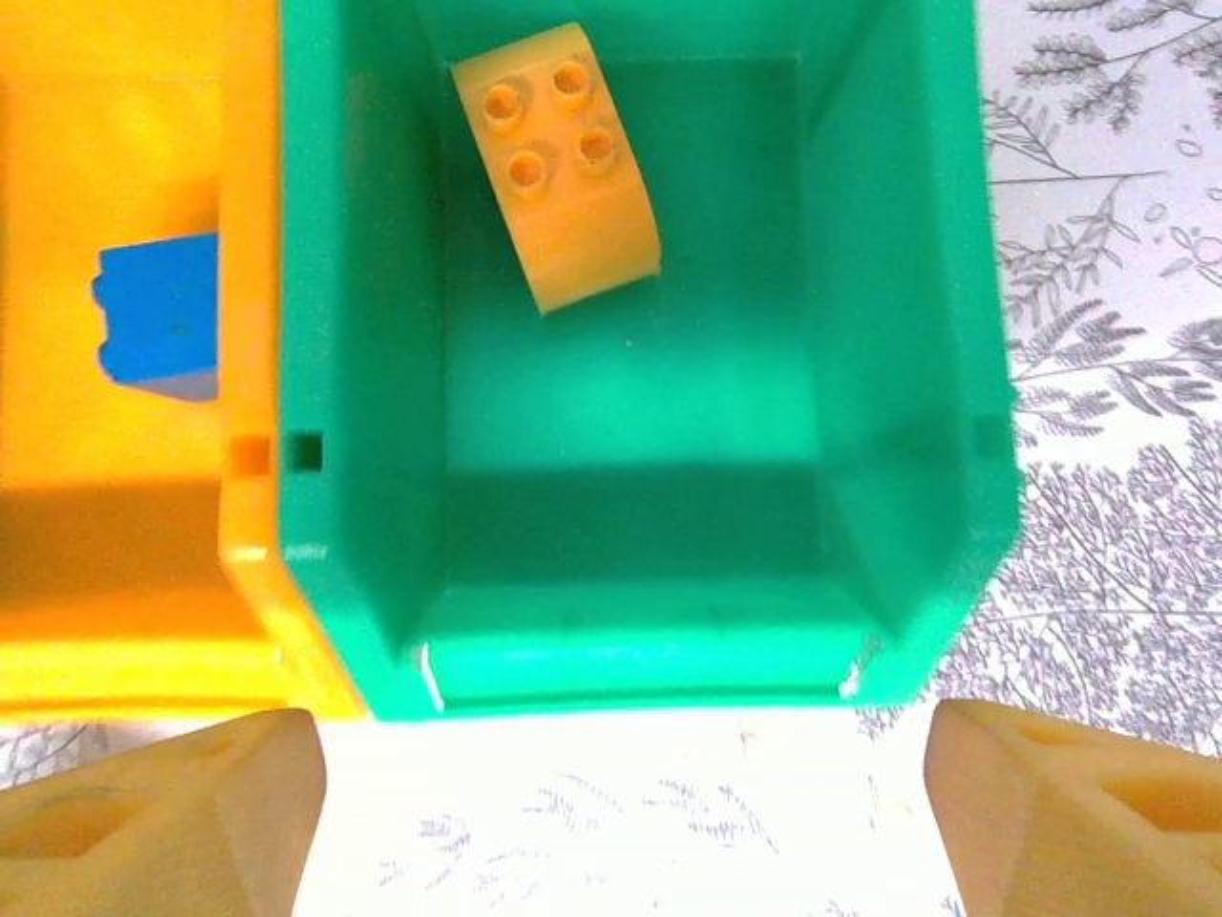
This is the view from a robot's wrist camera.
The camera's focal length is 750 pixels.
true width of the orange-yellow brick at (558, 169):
1.2 inches.
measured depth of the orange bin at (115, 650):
6.1 inches.
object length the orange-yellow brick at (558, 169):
2.3 inches.
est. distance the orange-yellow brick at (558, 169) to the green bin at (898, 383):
3.3 inches.
